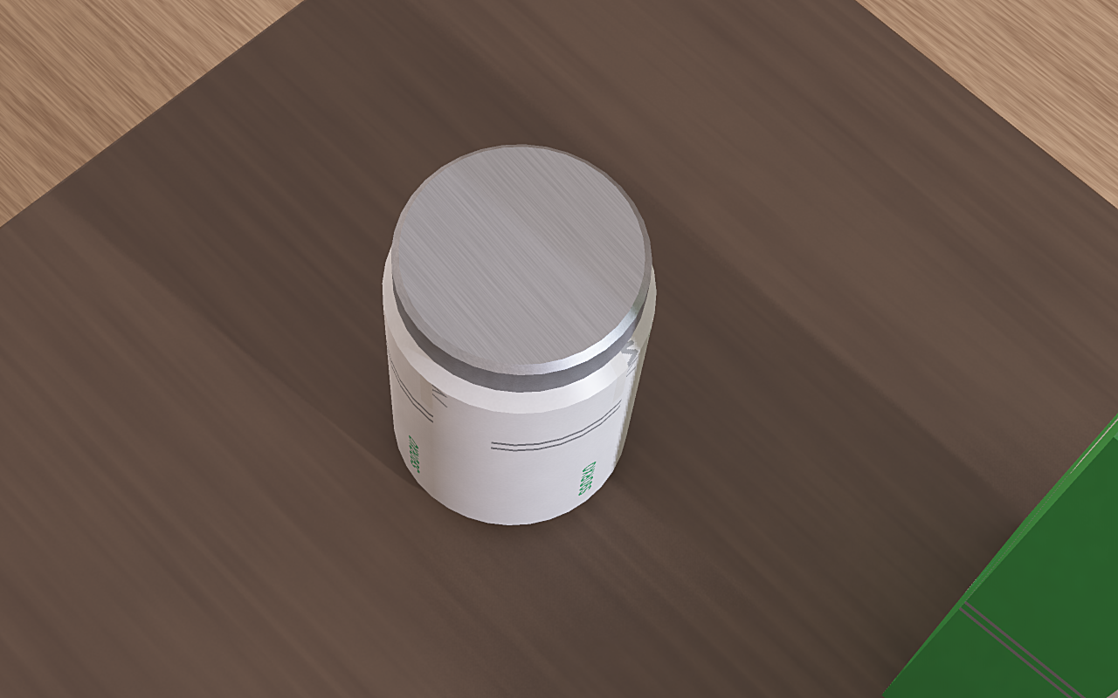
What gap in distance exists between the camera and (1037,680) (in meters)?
0.44

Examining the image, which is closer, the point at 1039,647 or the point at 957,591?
the point at 1039,647

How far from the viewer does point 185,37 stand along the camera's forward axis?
1.65m

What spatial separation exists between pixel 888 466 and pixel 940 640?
10.0 cm

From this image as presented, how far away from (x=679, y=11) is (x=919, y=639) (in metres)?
0.24

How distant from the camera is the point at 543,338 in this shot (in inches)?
17.46

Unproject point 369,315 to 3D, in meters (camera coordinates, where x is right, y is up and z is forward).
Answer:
(-0.062, 0.011, 0.570)

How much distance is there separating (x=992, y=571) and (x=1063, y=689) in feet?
0.13

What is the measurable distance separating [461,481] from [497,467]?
0.02 meters

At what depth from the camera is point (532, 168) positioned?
46.4 centimetres

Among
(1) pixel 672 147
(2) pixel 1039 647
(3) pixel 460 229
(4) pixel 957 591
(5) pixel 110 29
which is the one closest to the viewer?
(2) pixel 1039 647

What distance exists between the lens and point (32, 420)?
21.58 inches

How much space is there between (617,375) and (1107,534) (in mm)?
141

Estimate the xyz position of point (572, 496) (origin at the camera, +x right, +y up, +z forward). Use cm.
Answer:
(0.4, -4.5, 52.7)

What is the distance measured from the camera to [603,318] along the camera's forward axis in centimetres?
44.7

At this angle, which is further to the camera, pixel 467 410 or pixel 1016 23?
pixel 1016 23

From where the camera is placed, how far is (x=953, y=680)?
0.48 meters

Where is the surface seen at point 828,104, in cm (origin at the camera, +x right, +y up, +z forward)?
(9.4, 8.6, 61.3)

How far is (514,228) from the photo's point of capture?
456 mm

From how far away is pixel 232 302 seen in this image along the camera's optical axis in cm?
56.9

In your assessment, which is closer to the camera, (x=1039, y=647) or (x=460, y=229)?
(x=1039, y=647)

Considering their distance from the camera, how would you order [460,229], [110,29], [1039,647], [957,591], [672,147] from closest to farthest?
1. [1039,647]
2. [460,229]
3. [957,591]
4. [672,147]
5. [110,29]

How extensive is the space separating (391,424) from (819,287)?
0.15 meters
